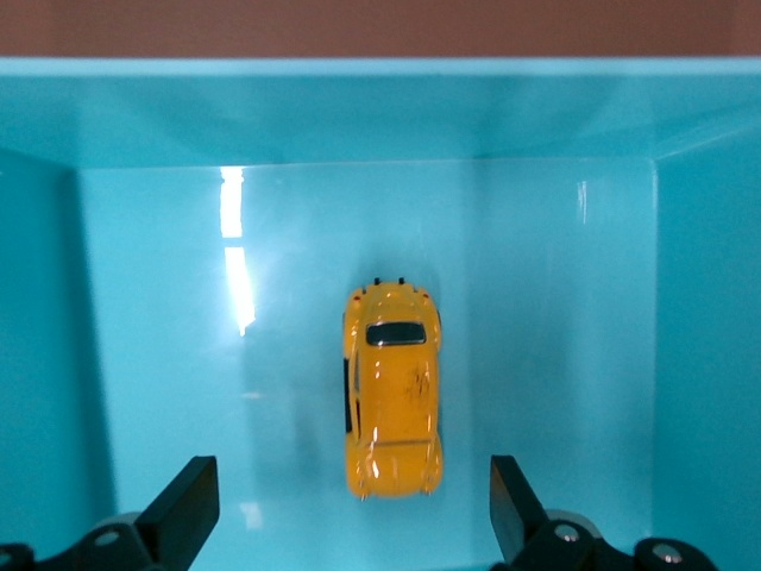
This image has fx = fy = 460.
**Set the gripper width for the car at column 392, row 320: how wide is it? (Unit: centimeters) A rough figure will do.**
Something like 4 centimeters.

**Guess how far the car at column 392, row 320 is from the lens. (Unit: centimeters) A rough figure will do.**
20 centimeters or so.

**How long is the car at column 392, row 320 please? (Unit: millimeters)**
It's about 94 millimeters long.

